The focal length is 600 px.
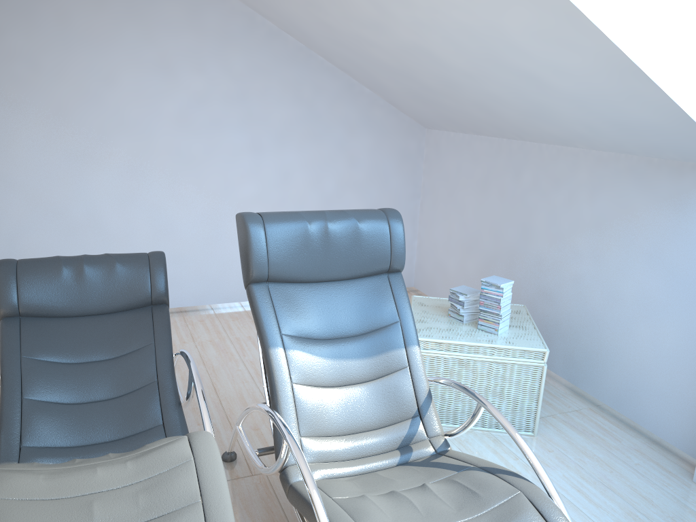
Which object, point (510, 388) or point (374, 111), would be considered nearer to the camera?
point (510, 388)

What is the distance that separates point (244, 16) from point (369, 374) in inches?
123

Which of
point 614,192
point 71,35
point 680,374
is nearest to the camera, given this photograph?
point 680,374

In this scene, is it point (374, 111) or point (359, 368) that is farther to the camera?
point (374, 111)

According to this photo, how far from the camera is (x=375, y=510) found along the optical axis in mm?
1838

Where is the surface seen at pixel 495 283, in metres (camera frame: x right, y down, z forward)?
(0.80, 0.12, 3.28)

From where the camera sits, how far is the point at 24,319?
8.77 feet

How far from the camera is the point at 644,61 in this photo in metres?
2.36

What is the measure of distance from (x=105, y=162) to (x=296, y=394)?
284 centimetres

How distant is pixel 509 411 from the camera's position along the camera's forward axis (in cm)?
328

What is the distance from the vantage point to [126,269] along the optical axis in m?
2.87

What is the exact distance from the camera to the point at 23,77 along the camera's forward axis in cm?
403

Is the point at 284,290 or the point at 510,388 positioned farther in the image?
the point at 510,388

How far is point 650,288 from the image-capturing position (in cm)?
326

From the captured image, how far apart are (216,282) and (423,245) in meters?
1.87

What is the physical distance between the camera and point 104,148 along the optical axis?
4336 millimetres

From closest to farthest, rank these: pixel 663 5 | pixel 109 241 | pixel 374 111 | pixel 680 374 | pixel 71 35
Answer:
1. pixel 663 5
2. pixel 680 374
3. pixel 71 35
4. pixel 109 241
5. pixel 374 111

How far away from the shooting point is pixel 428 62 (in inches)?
141

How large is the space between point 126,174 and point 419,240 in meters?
2.58

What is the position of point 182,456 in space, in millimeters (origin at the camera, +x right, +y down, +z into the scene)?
(-480, 567, 1749)

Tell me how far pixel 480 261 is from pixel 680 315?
5.70 feet

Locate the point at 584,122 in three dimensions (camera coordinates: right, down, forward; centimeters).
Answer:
(126, -74, 321)

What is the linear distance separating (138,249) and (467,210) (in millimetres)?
2580
